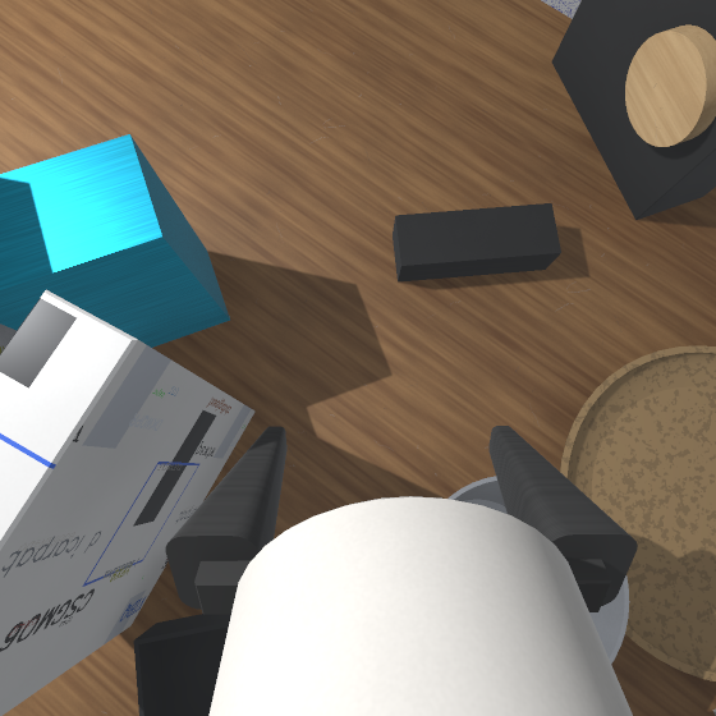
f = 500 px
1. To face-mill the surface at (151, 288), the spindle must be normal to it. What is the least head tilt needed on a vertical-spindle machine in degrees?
about 90 degrees
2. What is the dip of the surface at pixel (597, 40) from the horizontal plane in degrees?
about 90 degrees
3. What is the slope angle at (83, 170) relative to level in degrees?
about 0 degrees
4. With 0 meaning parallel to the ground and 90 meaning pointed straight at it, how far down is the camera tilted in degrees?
about 77 degrees
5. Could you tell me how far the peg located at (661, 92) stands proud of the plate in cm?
about 1 centimeter
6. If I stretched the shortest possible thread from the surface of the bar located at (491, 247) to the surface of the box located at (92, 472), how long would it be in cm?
about 10 centimeters
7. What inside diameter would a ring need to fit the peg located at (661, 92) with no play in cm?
about 5 centimeters
